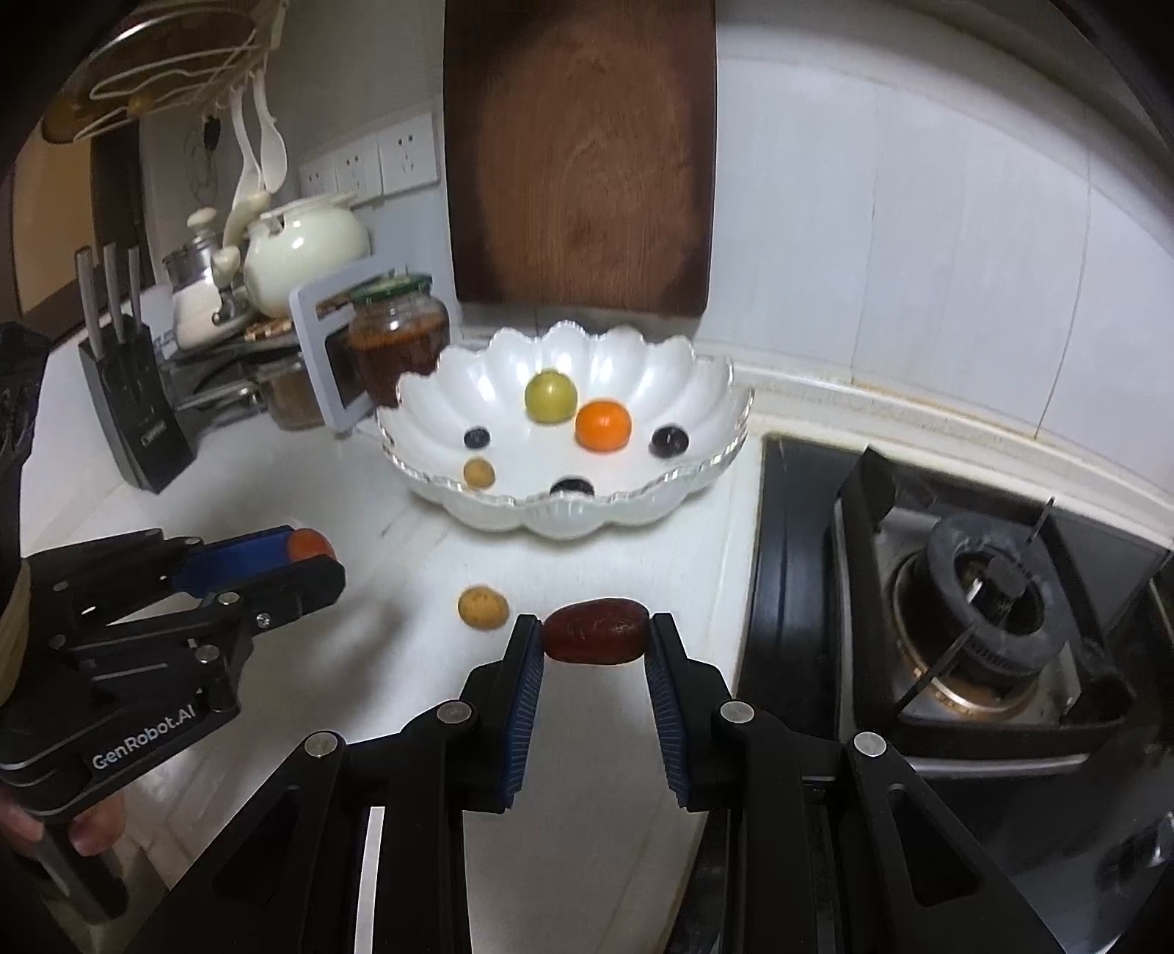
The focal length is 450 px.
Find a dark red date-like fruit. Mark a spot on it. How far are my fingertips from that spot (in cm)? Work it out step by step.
Where the fingertips would meet: at (596, 629), depth: about 12.9 cm
Dark red date-like fruit: at (596, 630), depth: about 11.8 cm
Ahead = object depth - fingertip depth = 11.8 - 12.9 = -1.1 cm
Right of the fingertips: about 0.0 cm
Down from the fingertips: about -0.3 cm
Straight-line distance = sqrt(ahead^2 + right^2 + down^2) = sqrt((-1.1)^2 + 0.0^2 + (-0.3)^2) = 1.1 cm
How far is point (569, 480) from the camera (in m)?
0.299
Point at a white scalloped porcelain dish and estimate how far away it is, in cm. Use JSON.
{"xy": [666, 382], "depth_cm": 40.9}
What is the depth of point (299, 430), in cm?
45.1
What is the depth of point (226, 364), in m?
0.545
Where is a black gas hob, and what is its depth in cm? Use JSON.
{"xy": [866, 614], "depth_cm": 19.1}
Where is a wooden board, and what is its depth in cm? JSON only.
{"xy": [580, 140], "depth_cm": 30.5}
